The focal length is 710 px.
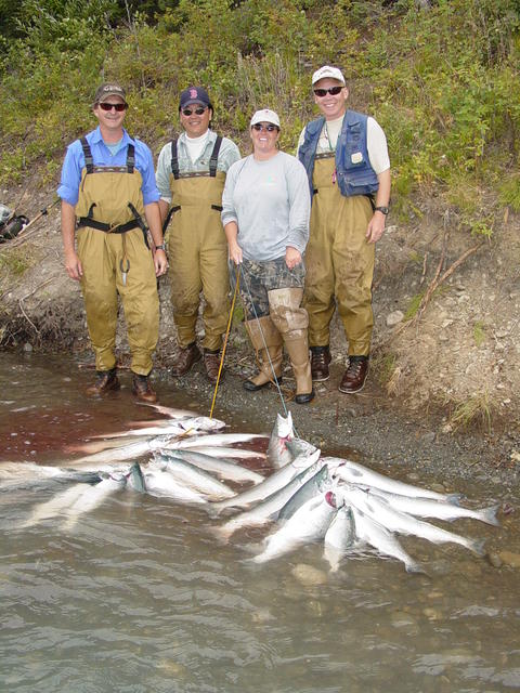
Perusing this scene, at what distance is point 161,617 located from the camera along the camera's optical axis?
405cm

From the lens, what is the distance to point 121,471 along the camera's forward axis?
551cm

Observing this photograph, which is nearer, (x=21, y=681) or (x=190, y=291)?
(x=21, y=681)

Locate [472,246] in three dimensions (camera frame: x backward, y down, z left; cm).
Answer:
(-680, -96, -203)

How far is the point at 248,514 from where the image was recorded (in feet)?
16.4

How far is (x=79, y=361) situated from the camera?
812cm

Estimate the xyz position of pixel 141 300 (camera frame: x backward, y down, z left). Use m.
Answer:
(-6.59, -0.42, 1.09)

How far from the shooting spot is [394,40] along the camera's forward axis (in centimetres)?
923

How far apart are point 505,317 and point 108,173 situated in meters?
3.74

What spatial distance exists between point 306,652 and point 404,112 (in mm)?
6104

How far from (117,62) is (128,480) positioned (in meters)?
8.05

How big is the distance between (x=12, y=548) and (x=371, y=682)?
2.44 metres

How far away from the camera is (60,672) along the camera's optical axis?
366 centimetres

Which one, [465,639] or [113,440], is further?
[113,440]

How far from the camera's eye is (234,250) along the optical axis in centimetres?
615

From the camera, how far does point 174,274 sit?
277 inches

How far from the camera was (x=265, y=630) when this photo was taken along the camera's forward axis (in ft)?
13.0

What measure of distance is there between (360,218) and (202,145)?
163 cm

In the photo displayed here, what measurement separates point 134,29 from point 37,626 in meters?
9.86

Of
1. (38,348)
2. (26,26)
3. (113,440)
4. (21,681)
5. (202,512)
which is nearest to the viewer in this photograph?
(21,681)

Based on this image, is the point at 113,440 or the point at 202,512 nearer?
the point at 202,512

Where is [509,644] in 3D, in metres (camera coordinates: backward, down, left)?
(-3.79, 1.58, -1.33)

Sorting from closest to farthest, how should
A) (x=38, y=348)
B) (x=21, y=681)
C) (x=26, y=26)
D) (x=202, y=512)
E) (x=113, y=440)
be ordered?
(x=21, y=681)
(x=202, y=512)
(x=113, y=440)
(x=38, y=348)
(x=26, y=26)
